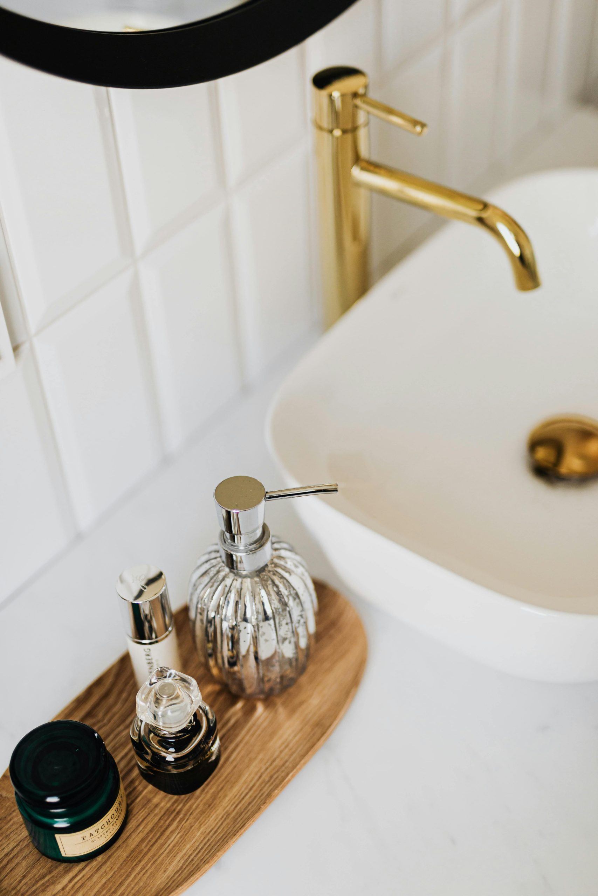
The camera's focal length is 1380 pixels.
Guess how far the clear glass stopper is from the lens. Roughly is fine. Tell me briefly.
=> Roughly 894 millimetres from the viewpoint.
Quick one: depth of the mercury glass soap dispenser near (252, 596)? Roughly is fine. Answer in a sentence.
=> I'd estimate 955 millimetres.
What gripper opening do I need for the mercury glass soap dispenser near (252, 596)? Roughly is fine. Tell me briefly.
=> Just about 88 millimetres.
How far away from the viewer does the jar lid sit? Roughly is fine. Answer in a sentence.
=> I'd estimate 864 millimetres.
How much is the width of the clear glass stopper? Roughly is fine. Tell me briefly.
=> Best guess: 38 millimetres.
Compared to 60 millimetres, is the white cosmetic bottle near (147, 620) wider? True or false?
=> False
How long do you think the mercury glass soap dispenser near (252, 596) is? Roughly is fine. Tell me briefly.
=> 154 millimetres, roughly.
